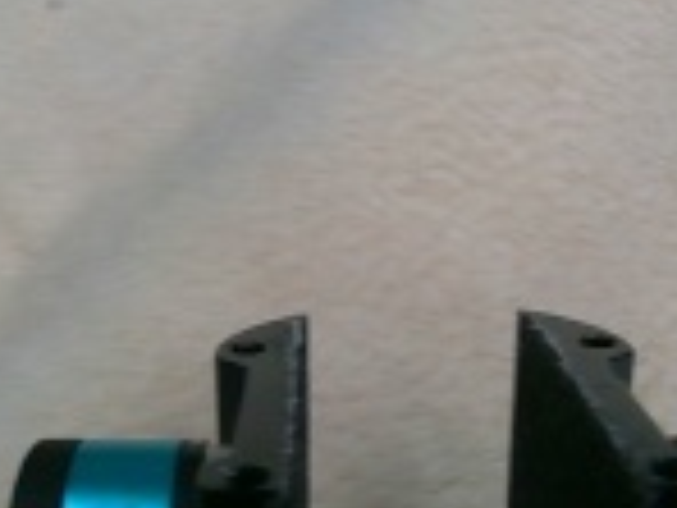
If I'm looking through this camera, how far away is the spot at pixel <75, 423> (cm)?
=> Depth: 13.7cm.
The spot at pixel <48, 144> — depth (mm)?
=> The spot at pixel <48, 144> sits about 171mm away.
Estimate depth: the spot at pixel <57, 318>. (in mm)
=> Approximately 149mm.
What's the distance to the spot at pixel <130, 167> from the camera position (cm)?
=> Close to 16.7cm.
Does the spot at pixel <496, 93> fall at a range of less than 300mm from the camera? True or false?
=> True
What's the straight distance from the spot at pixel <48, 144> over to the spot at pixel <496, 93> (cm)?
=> Around 7.7cm, point to point.
